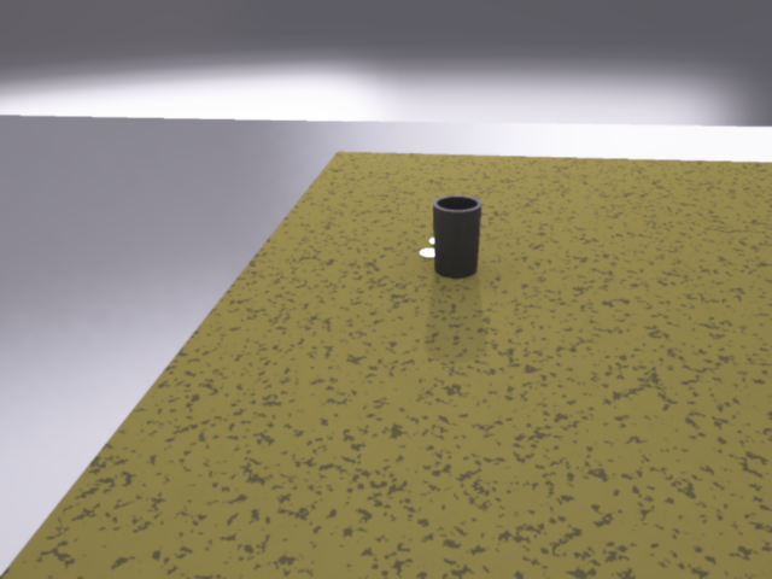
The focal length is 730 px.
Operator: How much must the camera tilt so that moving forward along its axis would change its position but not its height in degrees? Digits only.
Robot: 26
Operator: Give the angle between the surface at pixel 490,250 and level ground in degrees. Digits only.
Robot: 0
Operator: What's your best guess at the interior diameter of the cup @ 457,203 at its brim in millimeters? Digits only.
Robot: 41
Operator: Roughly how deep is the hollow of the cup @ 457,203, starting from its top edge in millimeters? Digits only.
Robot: 69
